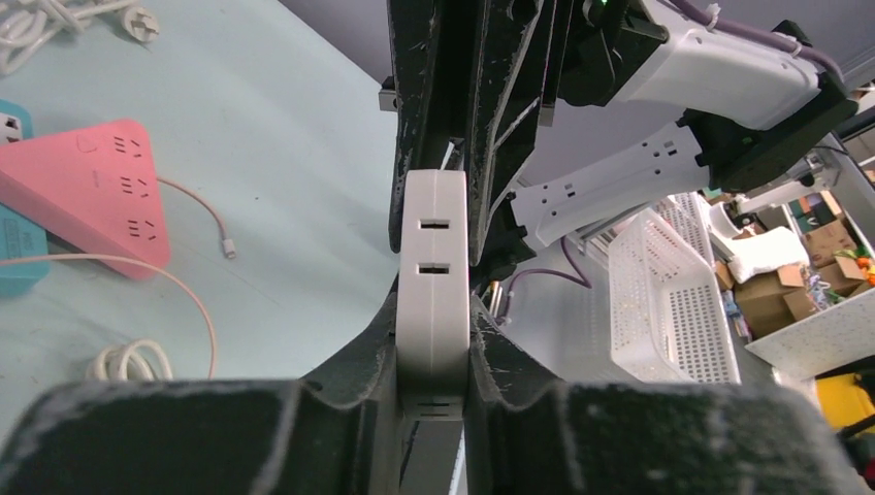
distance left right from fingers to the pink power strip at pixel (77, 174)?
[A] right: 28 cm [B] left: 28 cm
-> B
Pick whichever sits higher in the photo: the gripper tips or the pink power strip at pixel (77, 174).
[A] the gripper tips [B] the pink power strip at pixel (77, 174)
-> B
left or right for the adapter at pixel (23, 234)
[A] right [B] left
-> B
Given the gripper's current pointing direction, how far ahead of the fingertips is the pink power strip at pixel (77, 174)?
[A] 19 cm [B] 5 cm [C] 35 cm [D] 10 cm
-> A
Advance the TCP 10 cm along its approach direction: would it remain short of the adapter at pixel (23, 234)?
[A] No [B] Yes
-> B
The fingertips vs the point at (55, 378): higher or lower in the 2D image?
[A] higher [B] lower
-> A
